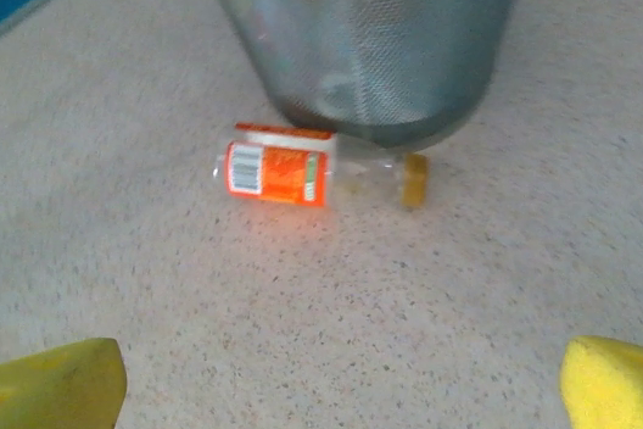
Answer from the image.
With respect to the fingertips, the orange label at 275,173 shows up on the left side of the frame.
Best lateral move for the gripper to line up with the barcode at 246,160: left.
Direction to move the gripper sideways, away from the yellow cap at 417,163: left.
